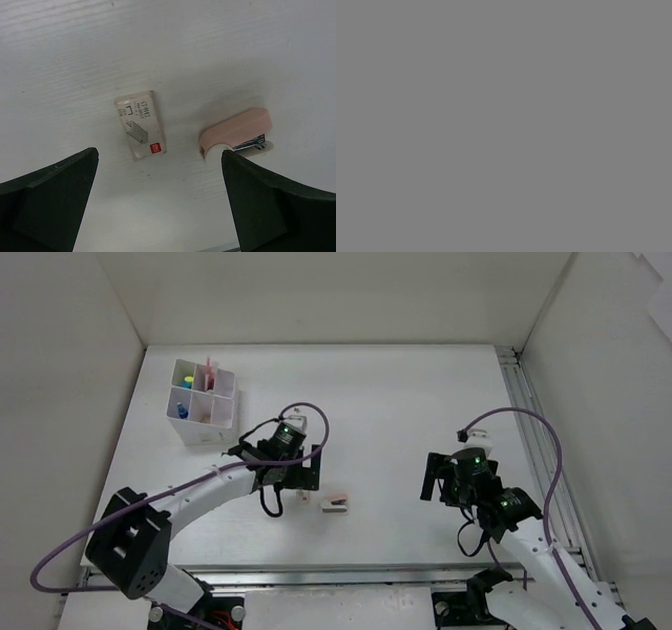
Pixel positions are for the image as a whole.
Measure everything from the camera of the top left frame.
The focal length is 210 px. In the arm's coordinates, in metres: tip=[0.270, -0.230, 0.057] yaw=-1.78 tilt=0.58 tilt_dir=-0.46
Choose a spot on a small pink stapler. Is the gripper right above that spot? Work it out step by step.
Small pink stapler: pixel (236, 137)
Going straight down, the gripper lands at: (155, 141)
Gap right in the picture ≈ 0.066 m
Gap up in the picture ≈ 0.004 m
Picture right, in the arm's axes = (cos(yaw), sin(yaw)) = (cos(-1.78), sin(-1.78)) = (-0.208, -0.978)
Picture up, in the arm's axes = (-sin(yaw), cos(yaw)) = (0.978, -0.208)
Move = gap right * picture right + gap up * picture up = 0.066 * (-0.208, -0.978) + 0.004 * (0.978, -0.208) = (-0.010, -0.065) m
New position = tip + move = (0.270, -0.230) + (-0.010, -0.065) = (0.260, -0.295) m
Distance to move = sqrt((-0.010)^2 + (-0.065)^2) = 0.066 m
Lined up (within 0.02 m)? 0.066 >= 0.02, so no
